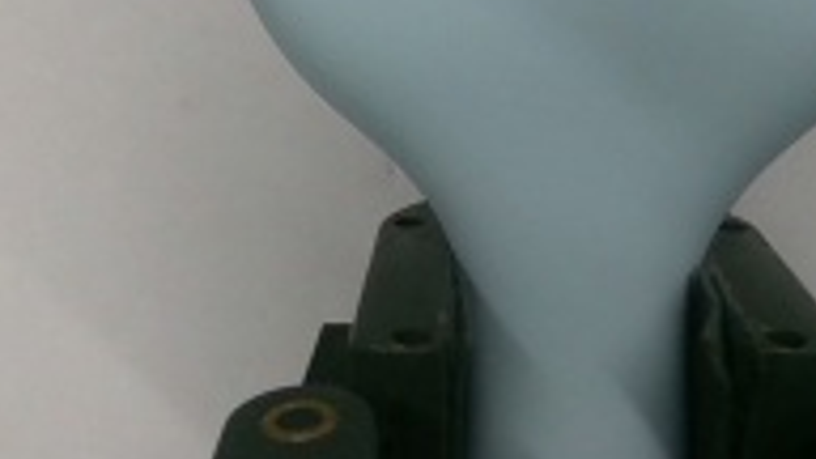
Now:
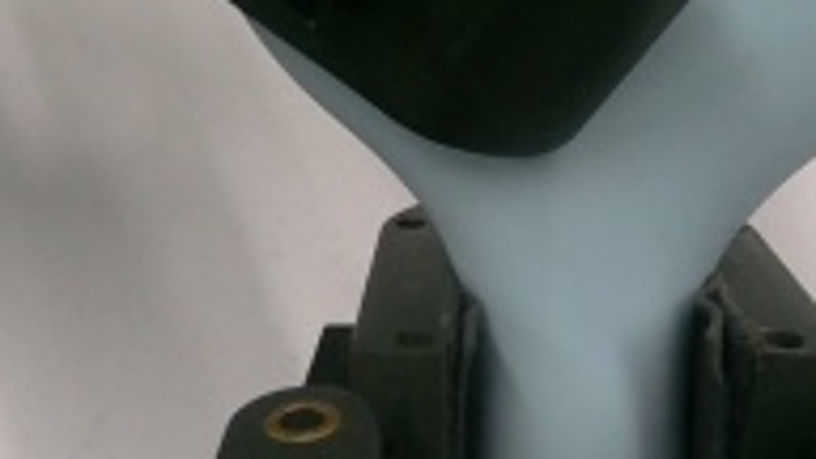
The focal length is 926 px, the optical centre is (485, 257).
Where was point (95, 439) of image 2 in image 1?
out of view
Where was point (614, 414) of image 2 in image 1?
moved
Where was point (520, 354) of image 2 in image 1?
moved
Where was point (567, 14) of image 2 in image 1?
moved
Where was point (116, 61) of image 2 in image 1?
out of view
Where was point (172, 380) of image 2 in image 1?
out of view
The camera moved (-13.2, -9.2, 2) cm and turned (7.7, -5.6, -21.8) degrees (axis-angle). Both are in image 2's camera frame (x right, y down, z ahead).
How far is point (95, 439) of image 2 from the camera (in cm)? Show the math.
In image 1: out of view, so can't triangulate
Depth by eye ~ 18.2 cm
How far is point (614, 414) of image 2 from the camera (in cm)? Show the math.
In image 1: it moved, so can't triangulate
Depth by eye ~ 8.7 cm
